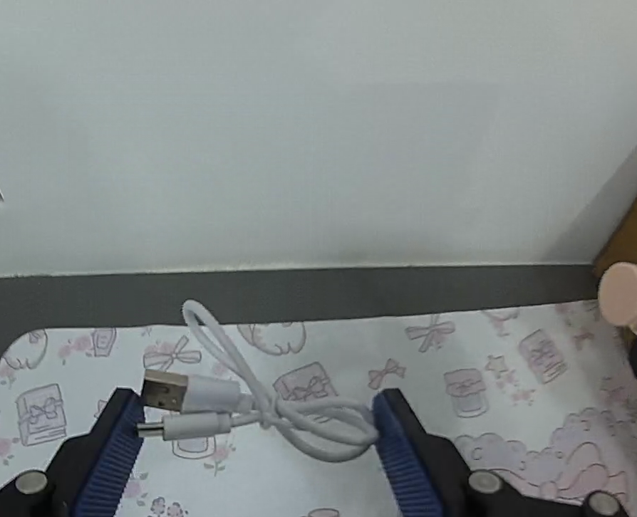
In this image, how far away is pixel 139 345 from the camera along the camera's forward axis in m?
0.28

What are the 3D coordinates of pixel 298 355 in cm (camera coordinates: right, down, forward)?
(-1.3, 6.5, 29.0)

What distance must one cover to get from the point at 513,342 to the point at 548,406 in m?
0.06

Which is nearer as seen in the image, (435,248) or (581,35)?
(581,35)

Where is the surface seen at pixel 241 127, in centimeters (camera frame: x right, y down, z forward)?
(-4.3, -7.5, 23.9)

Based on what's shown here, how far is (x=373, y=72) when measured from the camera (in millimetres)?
221

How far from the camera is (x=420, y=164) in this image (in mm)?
276

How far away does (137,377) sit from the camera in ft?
0.87

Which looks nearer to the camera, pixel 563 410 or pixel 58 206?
pixel 58 206

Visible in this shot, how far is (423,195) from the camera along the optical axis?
0.974 feet

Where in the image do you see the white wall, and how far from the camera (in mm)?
[283, 96], 227 mm

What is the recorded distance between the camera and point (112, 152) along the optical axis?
0.772 feet

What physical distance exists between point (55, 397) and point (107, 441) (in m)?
0.21

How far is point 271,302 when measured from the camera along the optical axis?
0.32 metres

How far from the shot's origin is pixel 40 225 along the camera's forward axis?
0.882 ft

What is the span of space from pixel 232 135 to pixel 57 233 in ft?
0.51

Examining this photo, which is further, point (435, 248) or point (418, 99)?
point (435, 248)

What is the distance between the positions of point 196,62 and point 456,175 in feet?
0.59

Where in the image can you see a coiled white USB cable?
[248, 400]
